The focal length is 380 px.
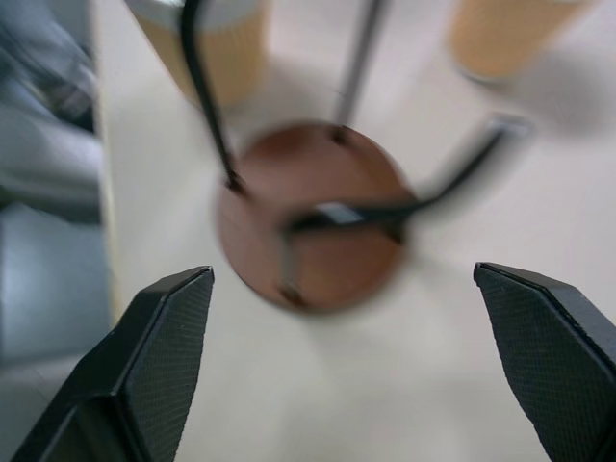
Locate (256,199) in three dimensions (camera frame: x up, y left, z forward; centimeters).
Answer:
(1.7, 2.5, 20.7)

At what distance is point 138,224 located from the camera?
20.0 cm

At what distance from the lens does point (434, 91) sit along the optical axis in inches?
9.23

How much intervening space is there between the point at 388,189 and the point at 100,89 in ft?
0.586

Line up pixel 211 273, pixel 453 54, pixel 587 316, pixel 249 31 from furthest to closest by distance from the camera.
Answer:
pixel 453 54, pixel 249 31, pixel 211 273, pixel 587 316

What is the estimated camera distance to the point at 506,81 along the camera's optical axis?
247 mm

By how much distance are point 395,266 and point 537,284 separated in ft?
0.400

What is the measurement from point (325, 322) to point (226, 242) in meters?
0.066

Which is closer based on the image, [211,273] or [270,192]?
[211,273]

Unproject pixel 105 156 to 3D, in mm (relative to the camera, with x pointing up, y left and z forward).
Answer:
(42, 110, 210)

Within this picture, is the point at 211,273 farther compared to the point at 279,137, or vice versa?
the point at 279,137

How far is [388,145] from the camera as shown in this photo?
223 mm

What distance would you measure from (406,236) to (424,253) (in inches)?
0.52

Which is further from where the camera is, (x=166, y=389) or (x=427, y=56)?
(x=427, y=56)

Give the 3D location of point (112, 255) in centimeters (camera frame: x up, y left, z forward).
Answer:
(-1.3, 9.8, 19.5)

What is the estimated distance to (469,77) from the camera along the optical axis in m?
0.242

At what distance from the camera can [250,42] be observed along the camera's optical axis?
0.184 metres

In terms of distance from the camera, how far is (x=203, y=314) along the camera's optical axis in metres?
0.095

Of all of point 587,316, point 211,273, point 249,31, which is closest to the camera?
point 587,316

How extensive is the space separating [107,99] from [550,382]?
0.245 m

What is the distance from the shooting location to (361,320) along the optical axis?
192 mm

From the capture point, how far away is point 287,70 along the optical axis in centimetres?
23.3

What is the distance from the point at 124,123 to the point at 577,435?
23.6cm
